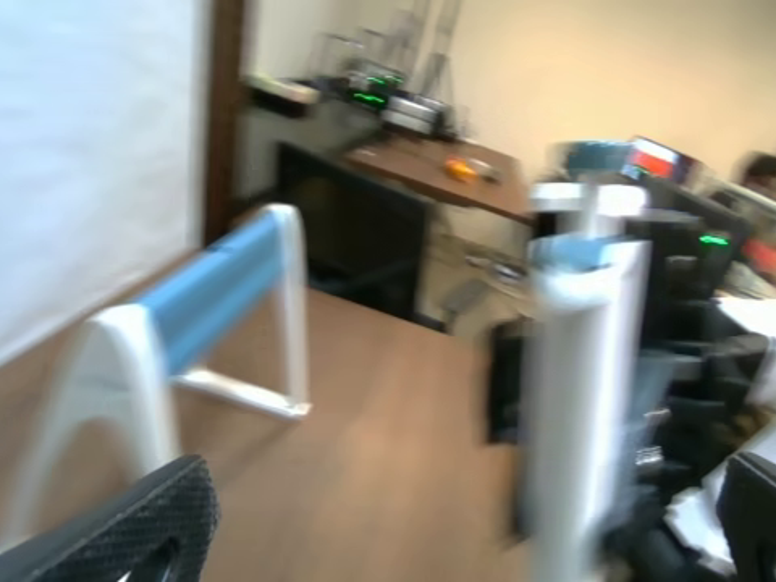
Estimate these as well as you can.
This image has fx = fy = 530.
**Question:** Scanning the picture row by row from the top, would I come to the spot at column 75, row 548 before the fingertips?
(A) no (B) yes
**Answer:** A

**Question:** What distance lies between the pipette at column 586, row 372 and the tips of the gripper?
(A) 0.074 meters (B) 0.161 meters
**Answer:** A

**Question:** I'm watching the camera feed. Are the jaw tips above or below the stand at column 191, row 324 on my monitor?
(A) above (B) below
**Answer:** B

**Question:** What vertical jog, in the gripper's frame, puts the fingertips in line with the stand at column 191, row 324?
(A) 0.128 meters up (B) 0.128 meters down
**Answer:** B

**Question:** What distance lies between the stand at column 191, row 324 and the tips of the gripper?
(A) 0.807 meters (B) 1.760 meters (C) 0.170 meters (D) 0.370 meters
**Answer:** D

